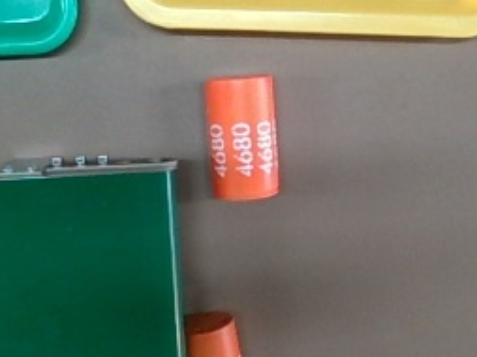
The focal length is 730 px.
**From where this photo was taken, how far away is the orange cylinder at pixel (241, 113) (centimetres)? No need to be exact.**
approx. 47 cm

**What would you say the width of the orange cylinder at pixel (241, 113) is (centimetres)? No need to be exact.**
approx. 4 cm

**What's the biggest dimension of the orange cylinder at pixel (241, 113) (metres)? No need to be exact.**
approx. 0.08 m

